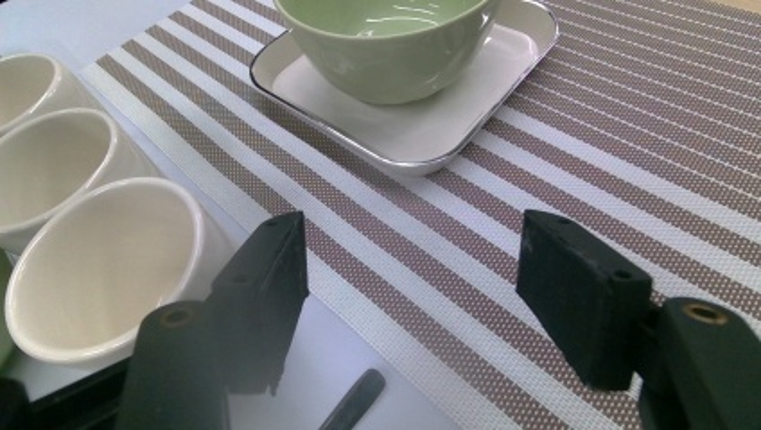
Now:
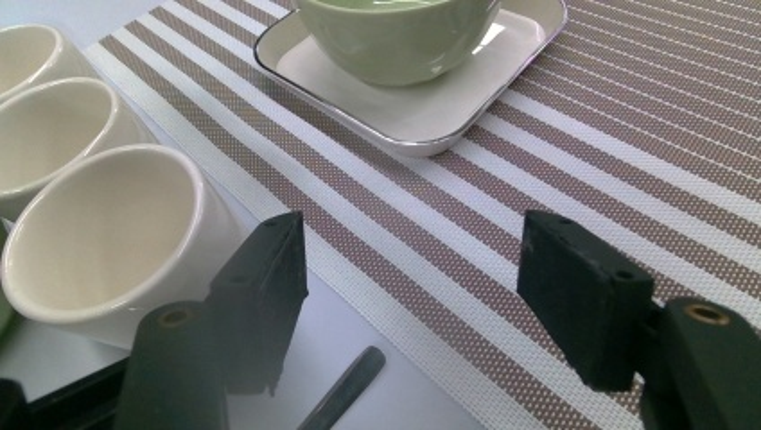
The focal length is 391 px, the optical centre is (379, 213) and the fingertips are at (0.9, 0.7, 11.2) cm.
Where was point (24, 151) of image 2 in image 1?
[24, 183]
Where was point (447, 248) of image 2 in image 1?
[443, 266]
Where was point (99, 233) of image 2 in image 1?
[101, 269]
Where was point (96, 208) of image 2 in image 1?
[97, 242]
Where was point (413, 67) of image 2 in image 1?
[408, 87]
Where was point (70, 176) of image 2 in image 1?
[72, 211]
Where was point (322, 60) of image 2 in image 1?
[317, 78]
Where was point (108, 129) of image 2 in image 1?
[108, 161]
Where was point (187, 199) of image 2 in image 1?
[186, 233]
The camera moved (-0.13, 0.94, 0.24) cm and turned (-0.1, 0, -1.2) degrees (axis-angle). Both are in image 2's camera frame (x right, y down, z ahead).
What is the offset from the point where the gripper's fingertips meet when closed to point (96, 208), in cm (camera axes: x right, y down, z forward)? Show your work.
Same point in image 1: (97, 242)
Lens distortion: small
Corrected for the turn = (97, 242) rotated by (0.1, 0, 1.2) degrees = (96, 235)
Shift in y = 235 - 208 = 27 px
Pixels from centre = 235 - 213 = 22 px
Depth = (focal length * move down - pixels from centre * move ahead) / shift = (391 * 0.94 - 22 * 0.24) / 27 = (367.54 - 5.28) / 27 = 362.26 / 27 = 13.4 cm
Right of the camera = (x - centre x) * depth / focal length = (96 - 379) * 13.4 / 391 = -9.7 cm
Down from the camera = (y - centre y) * depth / focal length = (208 - 213) * 13.4 / 391 = -0.2 cm
From the fingertips = (right, down, depth) - fingertips = (-9.7, -0.2, 13.4) - (0.9, 0.7, 11.2) = (-10.6, -0.9, 2.2) cm
Between the fingers? no
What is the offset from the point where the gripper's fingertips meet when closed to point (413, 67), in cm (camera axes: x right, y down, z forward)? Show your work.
Same point in image 1: (408, 87)
Lens distortion: small
Corrected for the turn = (408, 87) rotated by (0.1, 0, 1.2) degrees = (411, 87)
Shift in y = 87 - 67 = 20 px
Pixels from centre = 87 - 213 = -126 px
Depth = (focal length * move down - pixels from centre * move ahead) / shift = (391 * 0.94 - (-126) * 0.24) / 20 = (367.54 - (-30.24)) / 20 = 397.78 / 20 = 19.9 cm
Right of the camera = (x - centre x) * depth / focal length = (413 - 379) * 19.9 / 391 = 1.7 cm
Down from the camera = (y - centre y) * depth / focal length = (67 - 213) * 19.9 / 391 = -7.4 cm
From the fingertips = (right, down, depth) - fingertips = (1.7, -7.4, 19.9) - (0.9, 0.7, 11.2) = (0.8, -8.1, 8.7) cm
Between the fingers? no
